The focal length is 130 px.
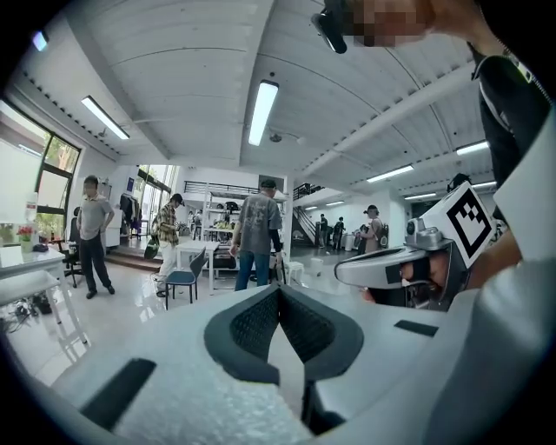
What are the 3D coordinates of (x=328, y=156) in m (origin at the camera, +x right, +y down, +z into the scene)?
(1.137, -1.447, 2.654)

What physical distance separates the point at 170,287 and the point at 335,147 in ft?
13.503

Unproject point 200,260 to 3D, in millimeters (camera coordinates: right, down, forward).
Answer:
(-982, 492, 1490)

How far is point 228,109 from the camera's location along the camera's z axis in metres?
1.553

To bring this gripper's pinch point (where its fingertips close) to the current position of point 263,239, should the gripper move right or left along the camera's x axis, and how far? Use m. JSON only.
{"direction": "left", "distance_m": 0.175}

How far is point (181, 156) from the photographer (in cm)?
283.1

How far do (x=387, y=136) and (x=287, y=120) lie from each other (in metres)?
1.833

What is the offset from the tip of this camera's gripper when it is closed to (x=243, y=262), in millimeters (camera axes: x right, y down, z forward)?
(-444, 476, 1497)

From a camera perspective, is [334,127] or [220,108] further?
[334,127]

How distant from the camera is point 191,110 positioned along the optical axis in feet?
4.835

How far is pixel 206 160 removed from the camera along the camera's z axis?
10.048ft

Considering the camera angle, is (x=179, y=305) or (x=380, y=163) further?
(x=380, y=163)

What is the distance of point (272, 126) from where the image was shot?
6.496 ft

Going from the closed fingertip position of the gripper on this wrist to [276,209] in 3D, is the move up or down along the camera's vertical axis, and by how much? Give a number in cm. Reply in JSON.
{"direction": "up", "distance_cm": 20.1}

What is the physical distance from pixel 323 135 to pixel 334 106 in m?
0.672

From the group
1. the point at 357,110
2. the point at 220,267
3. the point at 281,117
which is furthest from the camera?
the point at 220,267

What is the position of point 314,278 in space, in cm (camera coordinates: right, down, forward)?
(89.1, 140.5, 302.3)

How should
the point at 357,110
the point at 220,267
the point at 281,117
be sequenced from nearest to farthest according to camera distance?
the point at 357,110
the point at 281,117
the point at 220,267

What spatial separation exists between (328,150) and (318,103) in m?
1.284

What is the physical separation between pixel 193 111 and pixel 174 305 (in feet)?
9.600

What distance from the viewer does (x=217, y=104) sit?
1.445 meters

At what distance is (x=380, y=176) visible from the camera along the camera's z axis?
299.5cm

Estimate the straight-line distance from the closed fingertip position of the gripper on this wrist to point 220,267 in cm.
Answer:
248.1

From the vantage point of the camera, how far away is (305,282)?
2.826m

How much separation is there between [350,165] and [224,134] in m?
3.001

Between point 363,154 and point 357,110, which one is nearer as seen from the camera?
point 357,110

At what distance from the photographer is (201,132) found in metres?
2.045
